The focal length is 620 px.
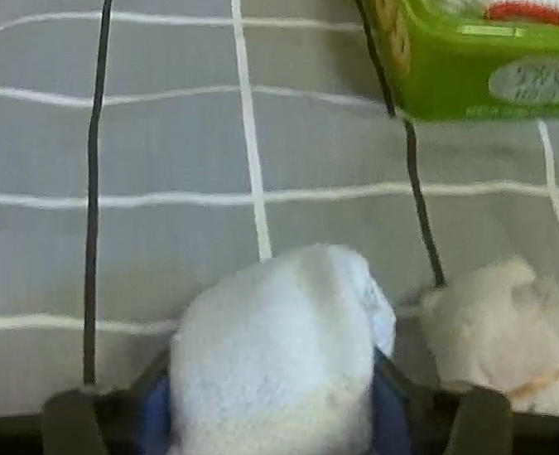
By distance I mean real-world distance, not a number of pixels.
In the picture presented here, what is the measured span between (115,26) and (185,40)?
4.0 centimetres

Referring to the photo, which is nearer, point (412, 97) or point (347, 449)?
point (347, 449)

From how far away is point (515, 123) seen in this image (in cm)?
29.2

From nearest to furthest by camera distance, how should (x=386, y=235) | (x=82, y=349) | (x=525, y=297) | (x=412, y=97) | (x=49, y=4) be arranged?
(x=525, y=297) → (x=82, y=349) → (x=386, y=235) → (x=412, y=97) → (x=49, y=4)

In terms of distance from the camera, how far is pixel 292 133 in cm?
28.0

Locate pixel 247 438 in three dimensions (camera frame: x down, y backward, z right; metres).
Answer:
(0.043, -0.120, -0.007)

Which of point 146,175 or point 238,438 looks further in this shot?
point 146,175

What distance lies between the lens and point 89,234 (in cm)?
24.4

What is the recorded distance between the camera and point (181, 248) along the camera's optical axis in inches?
9.71

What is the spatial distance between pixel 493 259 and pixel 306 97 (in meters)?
0.115

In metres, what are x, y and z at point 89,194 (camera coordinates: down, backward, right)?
(-0.014, -0.255, -0.081)

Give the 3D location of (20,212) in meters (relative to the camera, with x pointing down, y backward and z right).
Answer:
(-0.006, -0.244, -0.109)

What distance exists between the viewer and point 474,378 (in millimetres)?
185

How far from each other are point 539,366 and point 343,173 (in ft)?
0.412

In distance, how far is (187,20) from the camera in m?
0.315

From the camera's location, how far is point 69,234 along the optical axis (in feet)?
0.797

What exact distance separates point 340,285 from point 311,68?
186 mm

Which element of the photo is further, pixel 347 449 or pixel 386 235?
pixel 386 235

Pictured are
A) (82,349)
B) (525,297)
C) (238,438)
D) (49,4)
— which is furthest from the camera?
(49,4)

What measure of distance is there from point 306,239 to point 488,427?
17.2 centimetres

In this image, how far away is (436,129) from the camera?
0.287 m

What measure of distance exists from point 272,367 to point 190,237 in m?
0.130

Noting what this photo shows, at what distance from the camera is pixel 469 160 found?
280mm
